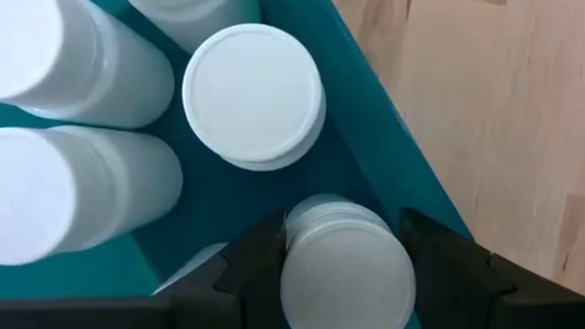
1. Of the two, the point at 407,319 and the point at 341,156, which is closest to the camera?
The point at 407,319
2. Let me check the distance from the point at 288,237 to the point at 161,49.
4.2 in
3. Please tell me the depth of the point at 498,284 as seen from the camera.
2.4 in
